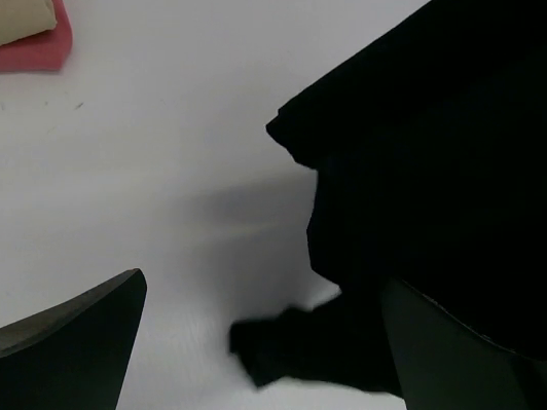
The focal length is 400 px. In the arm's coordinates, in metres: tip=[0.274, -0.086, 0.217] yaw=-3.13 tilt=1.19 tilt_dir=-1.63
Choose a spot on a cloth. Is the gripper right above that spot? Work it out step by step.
Cloth: pixel (43, 50)
Where the gripper would land: (216, 321)
Gap right in the picture ≈ -0.165 m
Gap up in the picture ≈ 0.232 m
Picture right, in the arm's axes = (cos(yaw), sin(yaw)) = (cos(-3.13), sin(-3.13)) = (-1.000, -0.012)
Picture up, in the arm's axes = (-sin(yaw), cos(yaw)) = (0.012, -1.000)
Move = gap right · picture right + gap up · picture up = -0.165 · (-1.000, -0.012) + 0.232 · (0.012, -1.000) = (0.168, -0.230) m
Goal = tip + move = (0.274, -0.086) + (0.168, -0.230) = (0.442, -0.316) m
Distance to move = √(0.168² + (-0.230)²) = 0.285 m
Lined up (within 0.02 m)? 0.285 ≥ 0.02, so no
